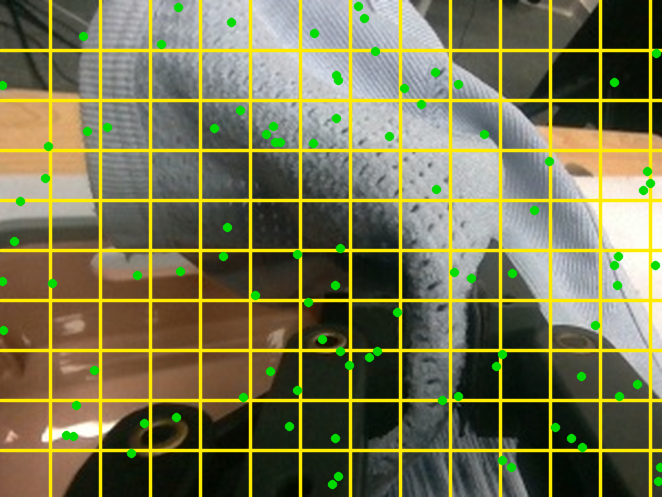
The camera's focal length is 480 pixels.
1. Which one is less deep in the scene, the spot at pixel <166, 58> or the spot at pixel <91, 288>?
spot at pixel <166, 58>
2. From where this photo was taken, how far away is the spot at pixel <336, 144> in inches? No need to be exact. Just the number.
3
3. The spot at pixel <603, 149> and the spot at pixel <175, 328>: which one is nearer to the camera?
spot at pixel <175, 328>
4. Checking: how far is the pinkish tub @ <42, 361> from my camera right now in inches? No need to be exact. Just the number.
9
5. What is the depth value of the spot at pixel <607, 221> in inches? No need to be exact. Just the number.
18
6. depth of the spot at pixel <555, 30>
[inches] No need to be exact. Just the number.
93
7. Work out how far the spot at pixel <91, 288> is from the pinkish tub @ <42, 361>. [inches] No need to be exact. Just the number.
2
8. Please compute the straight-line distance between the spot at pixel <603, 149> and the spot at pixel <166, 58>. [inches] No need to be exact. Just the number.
25
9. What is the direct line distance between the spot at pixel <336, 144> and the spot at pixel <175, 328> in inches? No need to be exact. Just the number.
8
